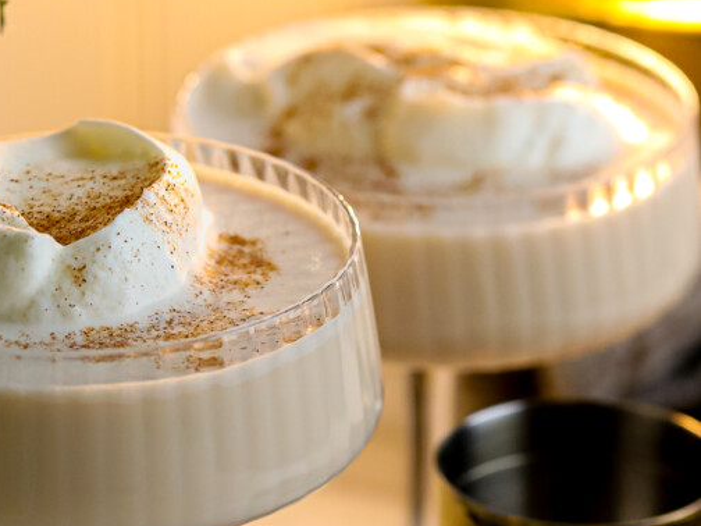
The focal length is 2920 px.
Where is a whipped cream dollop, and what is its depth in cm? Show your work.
Location: (429, 102)
Opposite edges: (199, 88), (647, 127)
Apparent size = √((647 - 199)² + (127 - 88)²) = 450 px
Actual size ≈ 9.5 cm
Depth = focal length · actual size / apparent size = 2920 · 9.5 / 450 = 61.6 cm
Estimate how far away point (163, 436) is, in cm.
47.7
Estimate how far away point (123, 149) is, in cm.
51.5
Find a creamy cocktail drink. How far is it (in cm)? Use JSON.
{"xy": [85, 450], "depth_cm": 47.6}
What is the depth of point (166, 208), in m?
0.490
